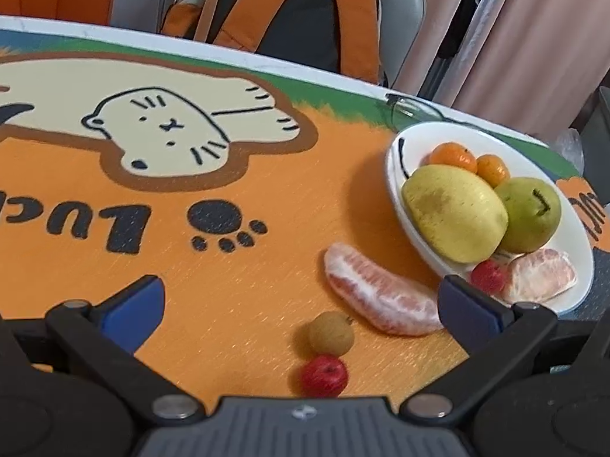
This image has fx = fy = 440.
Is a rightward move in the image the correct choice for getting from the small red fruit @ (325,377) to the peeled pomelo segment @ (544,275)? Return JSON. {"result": "yes"}
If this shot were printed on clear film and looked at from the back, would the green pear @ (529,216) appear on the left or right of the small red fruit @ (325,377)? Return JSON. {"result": "left"}
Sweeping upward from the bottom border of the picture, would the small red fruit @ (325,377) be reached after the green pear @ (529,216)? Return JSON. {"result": "no"}
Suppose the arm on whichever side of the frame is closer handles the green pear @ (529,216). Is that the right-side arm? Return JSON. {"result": "yes"}
